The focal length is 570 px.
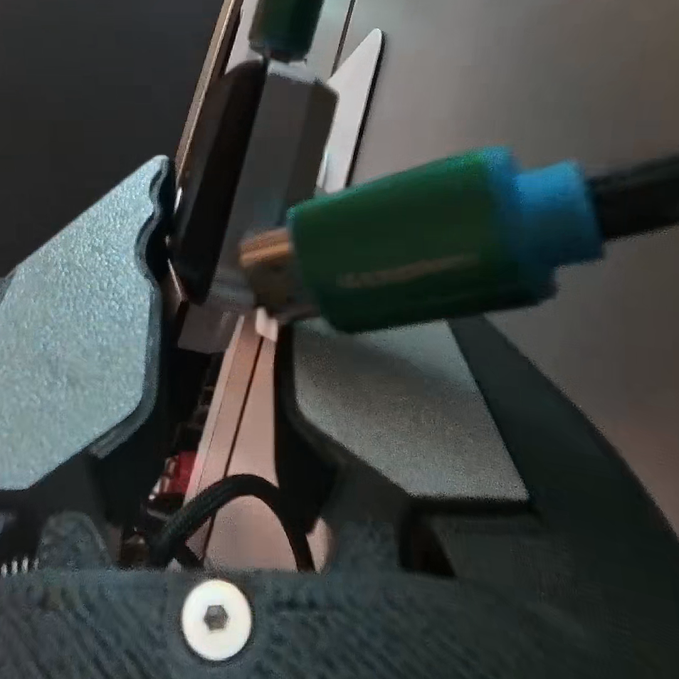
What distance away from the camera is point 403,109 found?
0.301 m

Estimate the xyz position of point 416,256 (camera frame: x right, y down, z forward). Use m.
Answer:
(0.008, -0.010, 0.067)

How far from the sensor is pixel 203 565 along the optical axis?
19.04 inches

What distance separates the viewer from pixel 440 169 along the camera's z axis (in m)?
0.066

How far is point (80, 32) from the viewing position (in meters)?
0.315

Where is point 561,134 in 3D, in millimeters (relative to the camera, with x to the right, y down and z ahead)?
(63, -62, 175)

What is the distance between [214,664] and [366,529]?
2.1 centimetres

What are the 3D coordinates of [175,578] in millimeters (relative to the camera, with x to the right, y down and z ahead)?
(-16, 21, 56)

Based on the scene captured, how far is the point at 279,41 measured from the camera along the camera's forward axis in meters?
0.084

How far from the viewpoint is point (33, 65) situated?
1.069 ft

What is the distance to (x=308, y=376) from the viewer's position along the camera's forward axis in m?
0.081

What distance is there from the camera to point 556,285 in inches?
6.50

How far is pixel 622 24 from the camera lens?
0.159m
